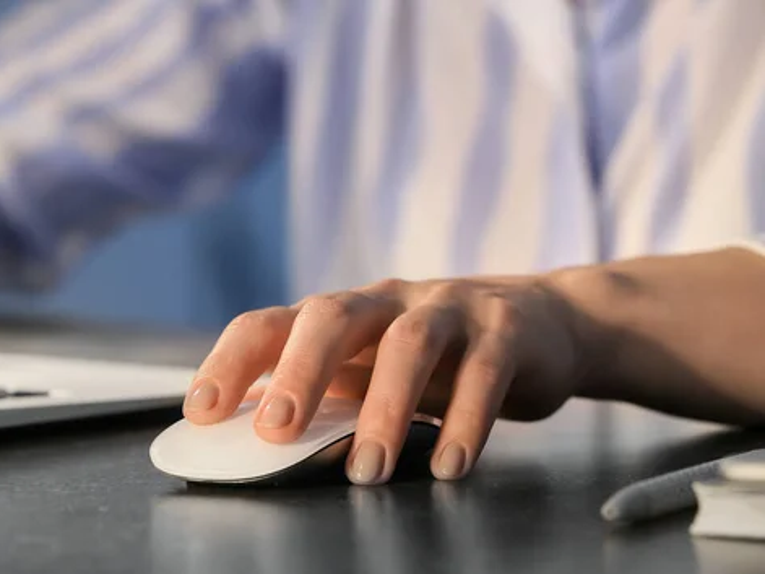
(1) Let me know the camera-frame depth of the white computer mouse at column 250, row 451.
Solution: ~75.0 cm
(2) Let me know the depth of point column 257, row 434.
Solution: ~75.4 cm
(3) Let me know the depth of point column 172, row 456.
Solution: ~75.8 cm
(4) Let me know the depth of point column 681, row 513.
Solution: ~70.8 cm
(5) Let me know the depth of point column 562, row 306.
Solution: ~88.9 cm
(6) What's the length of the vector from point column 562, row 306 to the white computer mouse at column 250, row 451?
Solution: ~20.1 cm
